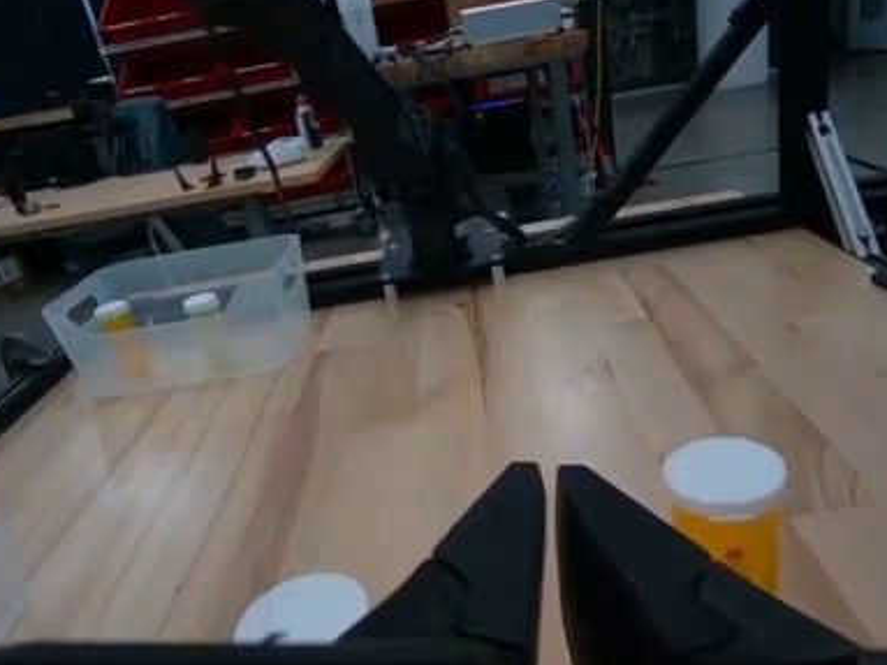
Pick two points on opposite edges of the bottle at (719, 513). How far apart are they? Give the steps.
True span ≈ 4.1 cm
Edge pixels: (670, 510), (783, 517)
Apparent span = √((783 − 670)² + (517 − 510)²) = 113 px
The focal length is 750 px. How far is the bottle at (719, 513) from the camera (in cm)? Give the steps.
Distance from the camera = focal length × true span ÷ apparent span = 750 × 4.1 ÷ 113 = 27.2 cm
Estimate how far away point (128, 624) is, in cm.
35.6
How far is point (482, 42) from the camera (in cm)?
228.3
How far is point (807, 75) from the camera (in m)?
0.687
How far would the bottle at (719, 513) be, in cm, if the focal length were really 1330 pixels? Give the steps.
Distance from the camera = focal length × true span ÷ apparent span = 1330 × 4.1 ÷ 113 = 48.3 cm
